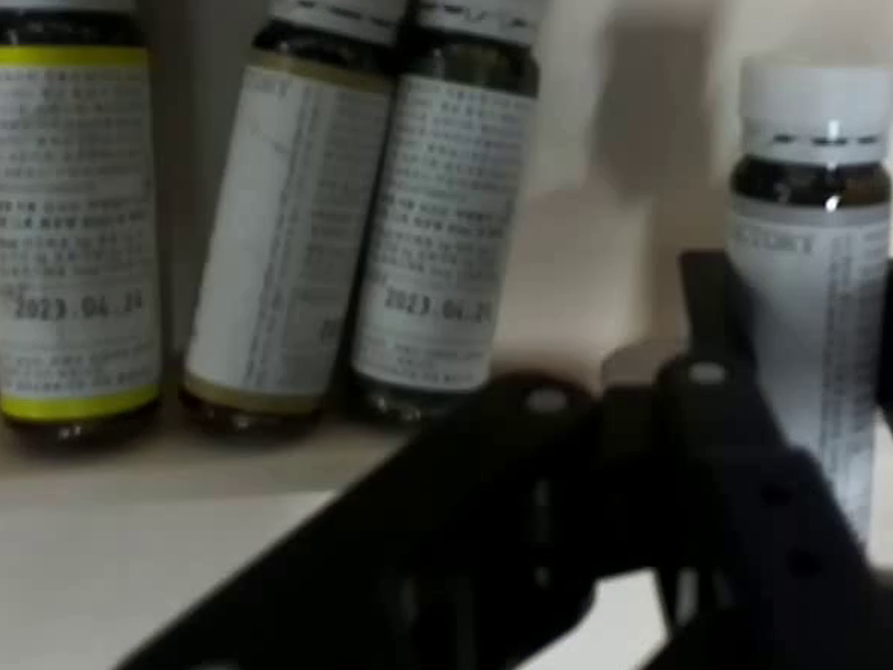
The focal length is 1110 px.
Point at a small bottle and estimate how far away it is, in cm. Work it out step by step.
Position in the image: (316, 97)
Opposite edges: (224, 174), (369, 204)
Apparent size = sqrt((369 - 224)**2 + (204 - 174)**2) = 148 px
Actual size ~ 2.3 cm
Depth = focal length * actual size / apparent size = 1110 * 2.3 / 148 = 17.2 cm
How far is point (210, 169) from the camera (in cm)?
19.0
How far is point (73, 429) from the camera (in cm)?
17.1
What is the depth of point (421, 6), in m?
0.183
